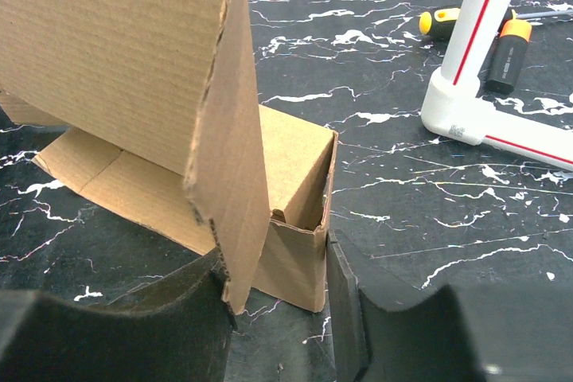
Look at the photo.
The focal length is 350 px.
If the gripper visits the yellow-handled screwdriver near x=444, y=20 and then comes home, is the outward part of the trip rightward as seen from the wrist camera? Return JSON. Answer: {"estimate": "yes"}
If the photo were mistakenly rotated 180 degrees and then flipped top-to-bottom, which side of centre would the orange marker near x=511, y=48 be on, left or right? Return JSON. Answer: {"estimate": "left"}
